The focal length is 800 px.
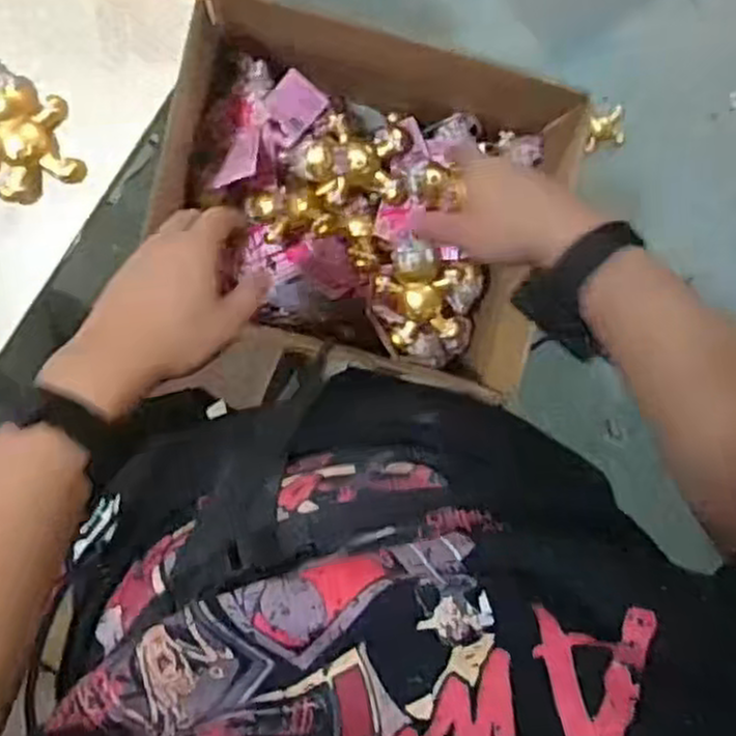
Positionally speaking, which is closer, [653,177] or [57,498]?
[57,498]

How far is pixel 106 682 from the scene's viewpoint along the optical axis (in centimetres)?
33.3

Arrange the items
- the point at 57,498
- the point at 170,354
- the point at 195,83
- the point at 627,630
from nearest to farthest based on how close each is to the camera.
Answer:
the point at 627,630 → the point at 57,498 → the point at 170,354 → the point at 195,83

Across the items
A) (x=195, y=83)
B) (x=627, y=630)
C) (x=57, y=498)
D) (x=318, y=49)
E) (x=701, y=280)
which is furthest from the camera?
(x=701, y=280)

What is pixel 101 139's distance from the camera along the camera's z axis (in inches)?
28.68

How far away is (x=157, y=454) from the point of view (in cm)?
53.0

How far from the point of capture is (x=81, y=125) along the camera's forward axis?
727 millimetres

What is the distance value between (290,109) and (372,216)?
12.9 centimetres

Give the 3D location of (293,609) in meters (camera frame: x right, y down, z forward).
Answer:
(-0.028, 0.090, 0.301)

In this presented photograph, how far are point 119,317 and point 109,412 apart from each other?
0.182 feet

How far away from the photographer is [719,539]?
0.472 m

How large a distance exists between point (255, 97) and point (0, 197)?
9.52 inches

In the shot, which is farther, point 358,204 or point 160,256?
point 358,204

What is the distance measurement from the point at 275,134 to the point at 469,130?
0.193 m

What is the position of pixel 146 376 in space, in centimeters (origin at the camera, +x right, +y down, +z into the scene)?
(-12.5, 0.5, 45.2)

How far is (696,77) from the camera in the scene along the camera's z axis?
1502 mm

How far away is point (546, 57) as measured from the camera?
5.195 feet

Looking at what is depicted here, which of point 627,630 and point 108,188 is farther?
point 108,188

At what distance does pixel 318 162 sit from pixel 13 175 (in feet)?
0.887

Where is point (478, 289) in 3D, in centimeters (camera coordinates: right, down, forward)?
(11.1, -7.9, 80.9)

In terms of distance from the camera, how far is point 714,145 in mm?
1497

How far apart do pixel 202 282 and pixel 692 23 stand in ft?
4.396

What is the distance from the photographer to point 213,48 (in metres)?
0.701
